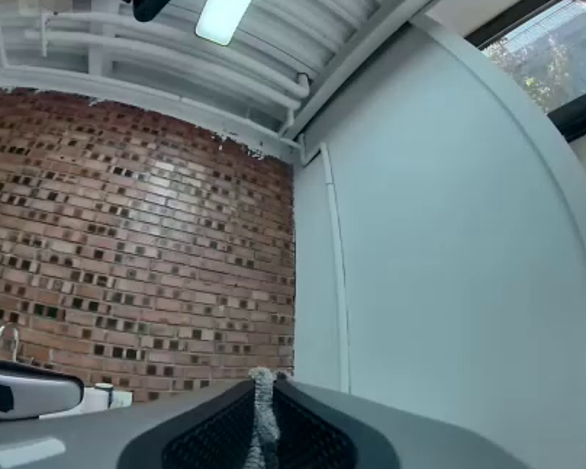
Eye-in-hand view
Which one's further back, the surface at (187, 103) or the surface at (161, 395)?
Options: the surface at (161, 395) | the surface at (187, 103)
the surface at (187, 103)

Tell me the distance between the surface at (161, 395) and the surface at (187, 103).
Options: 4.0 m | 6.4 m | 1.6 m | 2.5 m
1.6 m

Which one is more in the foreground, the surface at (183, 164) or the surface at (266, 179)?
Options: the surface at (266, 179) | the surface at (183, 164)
the surface at (183, 164)

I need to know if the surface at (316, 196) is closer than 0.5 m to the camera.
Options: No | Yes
No

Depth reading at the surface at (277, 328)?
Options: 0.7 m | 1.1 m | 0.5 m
1.1 m

